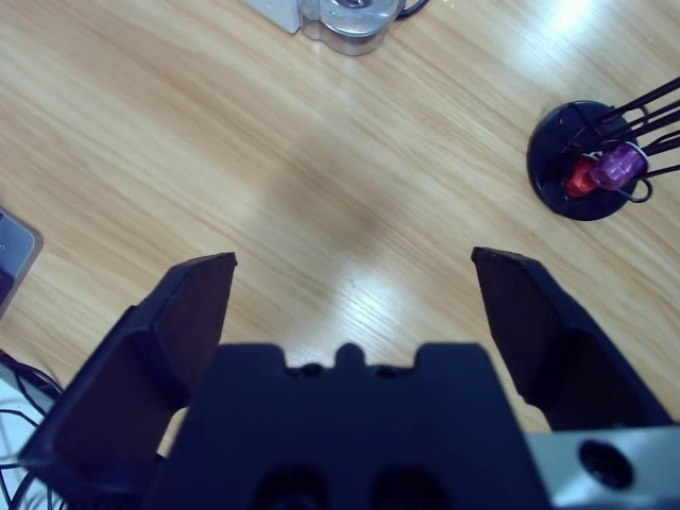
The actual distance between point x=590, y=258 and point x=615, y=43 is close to 21.2 centimeters.
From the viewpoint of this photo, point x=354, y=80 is 28.3 centimeters away.
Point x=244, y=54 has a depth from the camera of 27.7 centimeters.
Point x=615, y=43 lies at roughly 29.4 centimeters from the camera.
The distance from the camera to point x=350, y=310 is 29.3 centimeters.
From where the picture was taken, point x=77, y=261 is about 27.8 centimeters away.
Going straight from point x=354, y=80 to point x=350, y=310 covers 20.9 centimeters.
